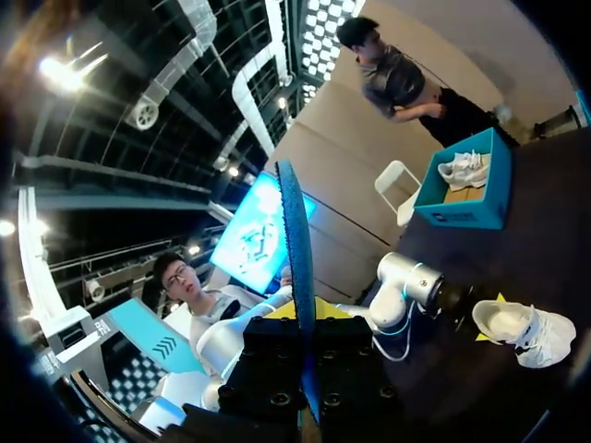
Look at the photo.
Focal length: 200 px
So how far away from us is pixel 196,136 in this picture? Roughly is fine. -> 4.4m
Work out how far pixel 206,360 is from the camera's viewpoint. Roughly is fine. -> 0.3m
In this image, which is closer: pixel 451,173 or pixel 217,130? -> pixel 451,173
